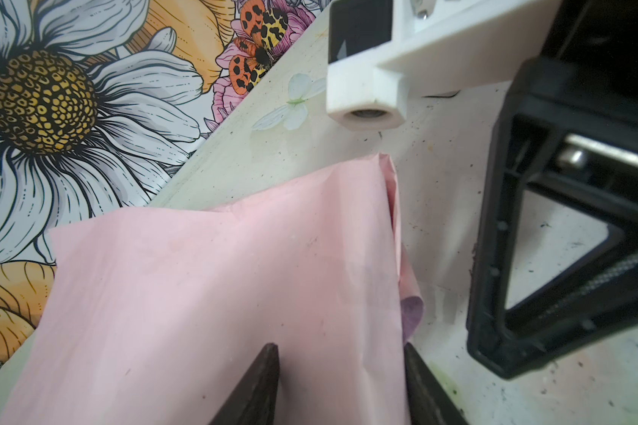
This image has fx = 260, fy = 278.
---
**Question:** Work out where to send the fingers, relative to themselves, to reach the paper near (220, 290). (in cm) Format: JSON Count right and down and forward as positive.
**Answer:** {"right_cm": -5.3, "down_cm": -0.7, "forward_cm": 2.8}

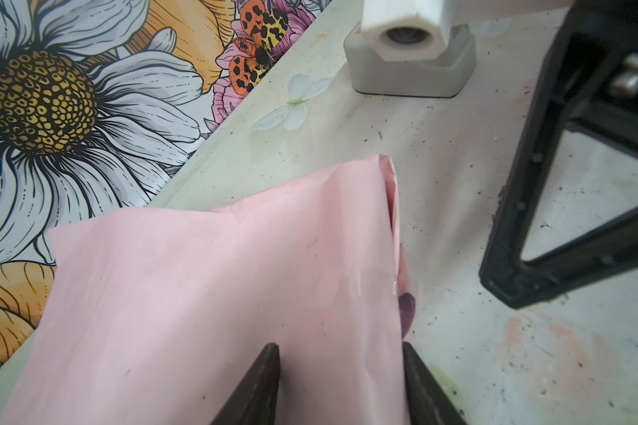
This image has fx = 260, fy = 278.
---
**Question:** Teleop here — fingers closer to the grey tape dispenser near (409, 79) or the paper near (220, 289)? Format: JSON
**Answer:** {"answer": "paper"}

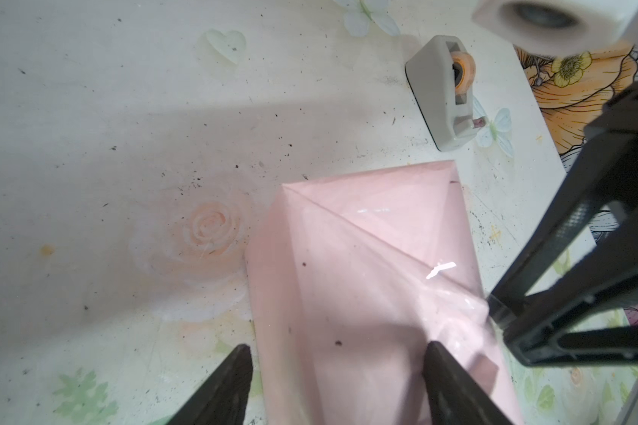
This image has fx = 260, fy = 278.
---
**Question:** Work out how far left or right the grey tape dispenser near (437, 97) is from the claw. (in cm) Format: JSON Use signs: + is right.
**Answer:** {"right_cm": 12.0}

